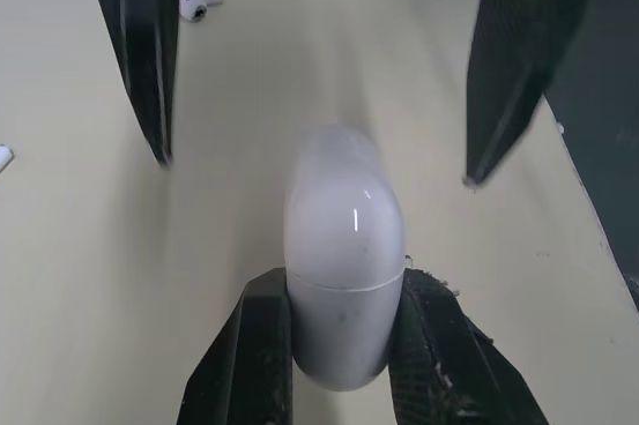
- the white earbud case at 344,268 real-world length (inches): 2
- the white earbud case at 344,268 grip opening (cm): 2
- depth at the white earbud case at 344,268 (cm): 7
